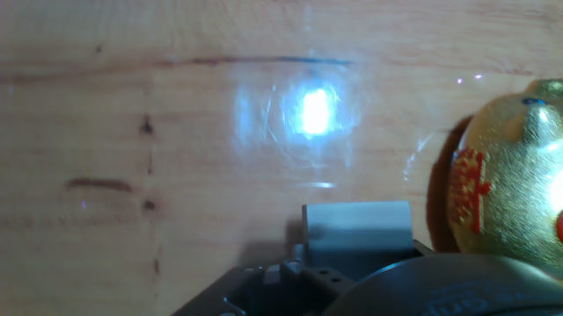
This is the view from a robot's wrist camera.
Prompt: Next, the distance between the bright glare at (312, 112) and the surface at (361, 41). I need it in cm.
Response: 8.0

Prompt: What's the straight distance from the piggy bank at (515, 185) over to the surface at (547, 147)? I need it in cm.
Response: 3.1

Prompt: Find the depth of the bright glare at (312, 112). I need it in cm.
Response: 36.7

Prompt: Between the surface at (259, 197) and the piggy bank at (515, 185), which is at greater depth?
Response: surface at (259, 197)

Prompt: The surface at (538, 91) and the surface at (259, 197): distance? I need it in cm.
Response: 24.0

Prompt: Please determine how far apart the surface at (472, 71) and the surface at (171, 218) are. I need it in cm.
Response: 30.8

